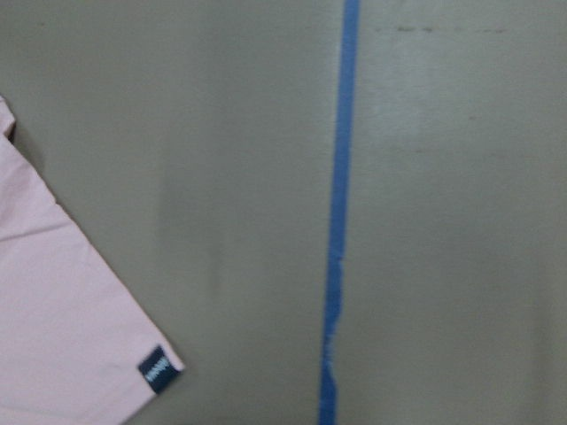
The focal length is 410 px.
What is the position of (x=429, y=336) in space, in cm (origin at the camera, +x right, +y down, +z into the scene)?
(8.0, 6.9, 22.8)

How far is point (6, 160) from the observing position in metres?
0.27

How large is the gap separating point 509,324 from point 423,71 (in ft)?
0.51

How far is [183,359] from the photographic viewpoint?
23.9 centimetres

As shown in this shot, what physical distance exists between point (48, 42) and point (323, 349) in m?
0.27

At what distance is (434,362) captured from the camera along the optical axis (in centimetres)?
22.5

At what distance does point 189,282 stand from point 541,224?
20.5 centimetres

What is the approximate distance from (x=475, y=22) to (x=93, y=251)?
275 millimetres

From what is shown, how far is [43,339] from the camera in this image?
24.8cm

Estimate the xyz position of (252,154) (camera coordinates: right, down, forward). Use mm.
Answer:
(-20, -35, 254)

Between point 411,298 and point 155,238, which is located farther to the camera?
point 155,238

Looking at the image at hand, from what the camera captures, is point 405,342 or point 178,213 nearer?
point 405,342

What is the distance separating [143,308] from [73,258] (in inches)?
2.18

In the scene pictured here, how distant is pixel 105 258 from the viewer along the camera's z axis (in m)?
0.25

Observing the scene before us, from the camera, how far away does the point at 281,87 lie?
0.26 m

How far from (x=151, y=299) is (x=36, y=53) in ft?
0.62

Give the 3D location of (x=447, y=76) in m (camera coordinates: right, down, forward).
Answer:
(0.099, -0.082, 0.249)

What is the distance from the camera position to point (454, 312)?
8.98 inches

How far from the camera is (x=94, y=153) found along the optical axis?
0.869ft

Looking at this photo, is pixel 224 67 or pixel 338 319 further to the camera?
pixel 224 67

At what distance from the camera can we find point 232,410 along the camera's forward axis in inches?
9.14
